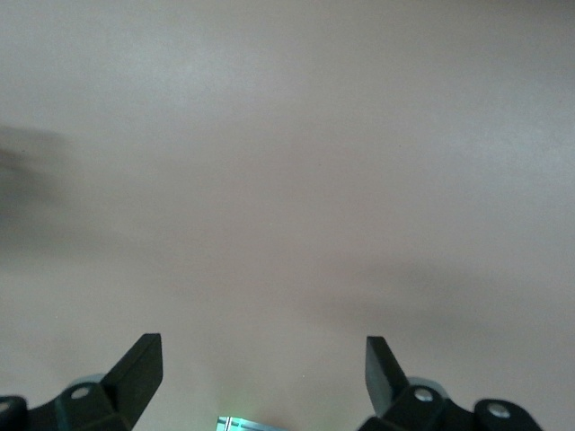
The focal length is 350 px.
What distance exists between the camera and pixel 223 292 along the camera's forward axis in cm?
60.9

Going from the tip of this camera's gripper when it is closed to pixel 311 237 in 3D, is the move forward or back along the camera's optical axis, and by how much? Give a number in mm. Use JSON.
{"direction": "forward", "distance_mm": 418}

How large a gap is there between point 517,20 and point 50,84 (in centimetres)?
72.4

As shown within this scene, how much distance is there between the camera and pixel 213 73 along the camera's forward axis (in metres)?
0.54

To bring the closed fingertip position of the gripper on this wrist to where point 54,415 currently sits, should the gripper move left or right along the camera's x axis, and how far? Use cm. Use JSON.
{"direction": "left", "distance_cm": 5.8}

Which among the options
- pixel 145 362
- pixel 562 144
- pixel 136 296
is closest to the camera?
pixel 145 362

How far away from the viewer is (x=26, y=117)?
56.8 cm

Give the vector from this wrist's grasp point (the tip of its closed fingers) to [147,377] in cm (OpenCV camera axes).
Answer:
(-4.5, 0.3, -2.8)

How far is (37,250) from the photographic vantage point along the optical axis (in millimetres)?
612

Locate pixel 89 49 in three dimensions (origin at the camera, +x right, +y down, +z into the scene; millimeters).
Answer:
(-316, -264, 544)

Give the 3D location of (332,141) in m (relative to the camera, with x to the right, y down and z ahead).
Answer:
(0.068, -0.120, 0.551)

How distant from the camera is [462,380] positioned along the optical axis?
0.61m

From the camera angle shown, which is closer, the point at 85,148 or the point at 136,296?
the point at 85,148

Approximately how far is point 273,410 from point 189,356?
0.19m

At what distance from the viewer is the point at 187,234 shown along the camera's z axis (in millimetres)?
593

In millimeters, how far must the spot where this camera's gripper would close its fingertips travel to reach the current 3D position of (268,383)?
537

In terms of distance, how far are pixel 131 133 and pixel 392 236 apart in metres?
0.46

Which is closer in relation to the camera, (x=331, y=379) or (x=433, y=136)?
(x=433, y=136)

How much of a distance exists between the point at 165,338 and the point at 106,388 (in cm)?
56.8

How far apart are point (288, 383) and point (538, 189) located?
0.54 meters

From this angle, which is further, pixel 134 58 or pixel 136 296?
pixel 136 296

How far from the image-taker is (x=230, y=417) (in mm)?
657

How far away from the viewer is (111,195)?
0.59 m

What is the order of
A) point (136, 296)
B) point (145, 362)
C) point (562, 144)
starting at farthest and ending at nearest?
1. point (136, 296)
2. point (562, 144)
3. point (145, 362)

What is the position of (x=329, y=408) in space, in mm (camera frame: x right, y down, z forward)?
(73, 355, 641)

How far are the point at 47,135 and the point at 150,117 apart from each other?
180 millimetres

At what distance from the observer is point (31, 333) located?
25.40 inches
